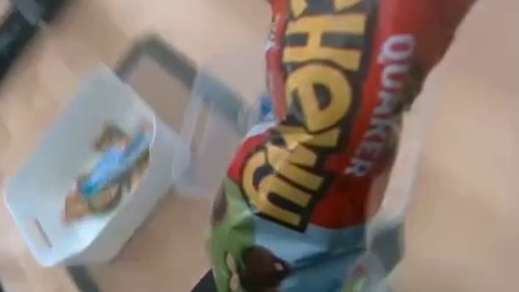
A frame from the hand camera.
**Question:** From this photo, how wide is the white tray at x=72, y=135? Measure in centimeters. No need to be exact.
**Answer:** 15

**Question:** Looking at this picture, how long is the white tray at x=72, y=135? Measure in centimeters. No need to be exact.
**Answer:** 22

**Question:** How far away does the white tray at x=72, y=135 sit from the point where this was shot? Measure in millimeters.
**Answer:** 500

